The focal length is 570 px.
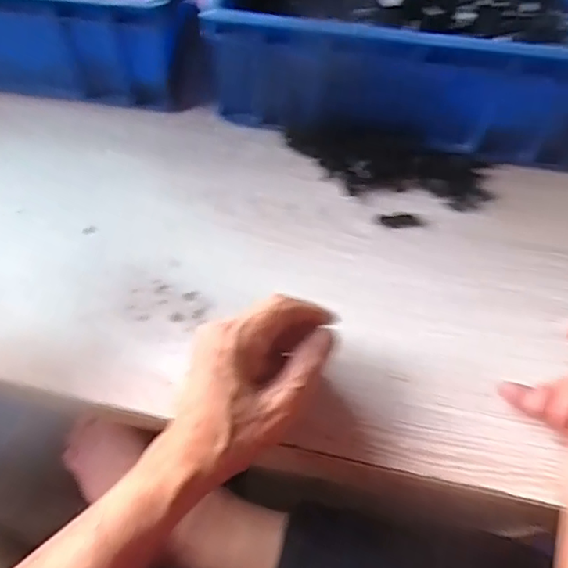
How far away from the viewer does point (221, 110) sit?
528 mm

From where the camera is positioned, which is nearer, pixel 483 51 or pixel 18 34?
pixel 483 51

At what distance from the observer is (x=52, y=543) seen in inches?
14.11

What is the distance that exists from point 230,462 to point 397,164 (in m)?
0.29

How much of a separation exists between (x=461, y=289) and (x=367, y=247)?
3.18 inches

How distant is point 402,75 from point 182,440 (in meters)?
0.32

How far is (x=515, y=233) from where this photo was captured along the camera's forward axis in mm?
504

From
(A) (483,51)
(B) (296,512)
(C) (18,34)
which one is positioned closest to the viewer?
(A) (483,51)

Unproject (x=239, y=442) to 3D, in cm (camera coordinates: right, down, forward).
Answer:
(-2.7, 9.3, 34.4)

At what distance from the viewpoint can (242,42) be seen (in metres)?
0.44

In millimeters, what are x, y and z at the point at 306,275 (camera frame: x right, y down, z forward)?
(17, -8, 457)

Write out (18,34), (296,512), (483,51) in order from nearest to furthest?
(483,51)
(18,34)
(296,512)

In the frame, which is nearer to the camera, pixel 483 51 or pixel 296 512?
pixel 483 51

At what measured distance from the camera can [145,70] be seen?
50.0 cm

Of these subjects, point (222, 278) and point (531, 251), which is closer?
point (222, 278)

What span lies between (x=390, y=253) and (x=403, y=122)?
0.11m

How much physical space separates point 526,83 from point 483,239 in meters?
0.13

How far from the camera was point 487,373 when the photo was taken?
442 mm

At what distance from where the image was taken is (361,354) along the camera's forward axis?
0.43 meters

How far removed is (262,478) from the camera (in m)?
0.56

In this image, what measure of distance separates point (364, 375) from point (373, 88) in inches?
8.95

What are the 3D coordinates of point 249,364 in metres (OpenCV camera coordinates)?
(-0.021, 0.048, 0.350)

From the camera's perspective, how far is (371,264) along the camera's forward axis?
47.0cm
